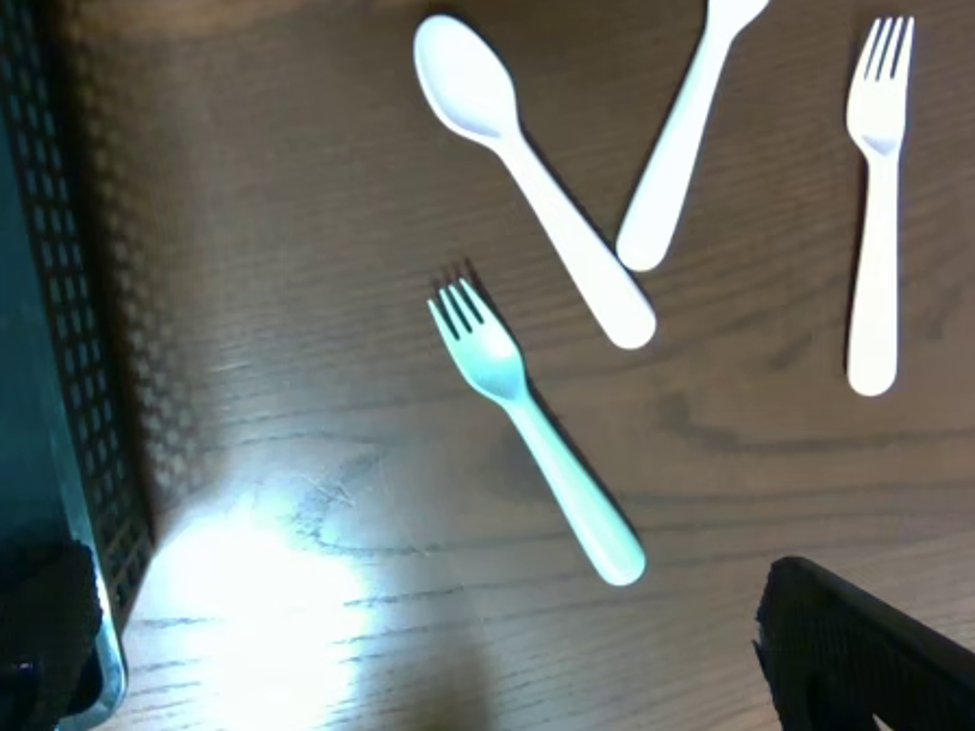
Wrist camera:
Relative to my gripper, is the white spoon at [464, 79] on the left or the right?
=> Right.
Relative to my gripper, is the fork at [484, 351] on the left or the right?
=> Right.
From the gripper's perspective, how far above or below its aim is the white spoon at [464, 79]? I need it in centimeters. No need to be exact.
=> Up: 5cm.
